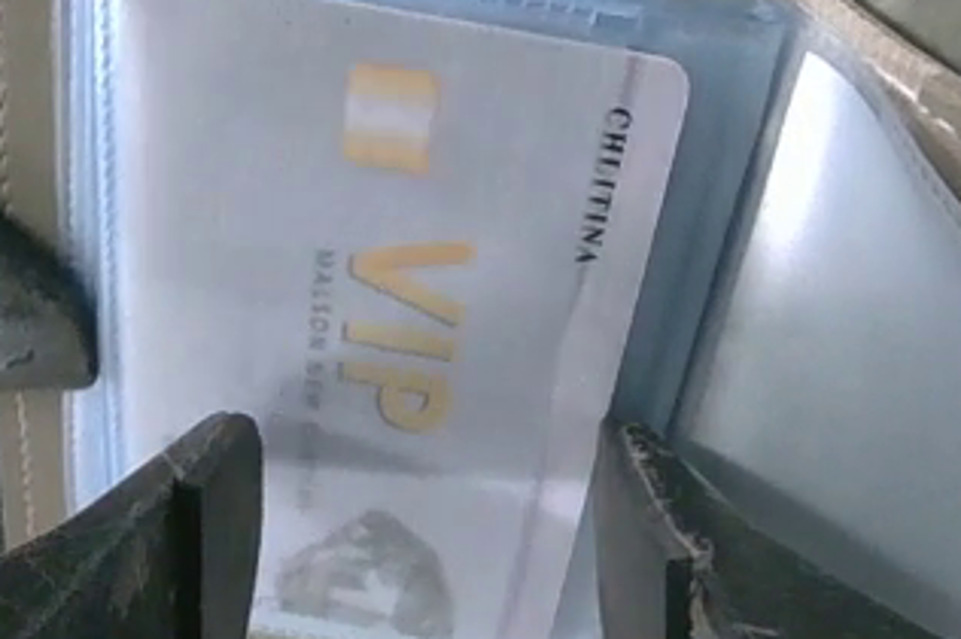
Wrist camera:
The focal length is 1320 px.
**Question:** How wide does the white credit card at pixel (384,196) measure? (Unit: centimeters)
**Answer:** Approximately 6 centimeters.

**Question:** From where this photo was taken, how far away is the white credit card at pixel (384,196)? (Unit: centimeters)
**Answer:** Approximately 13 centimeters.

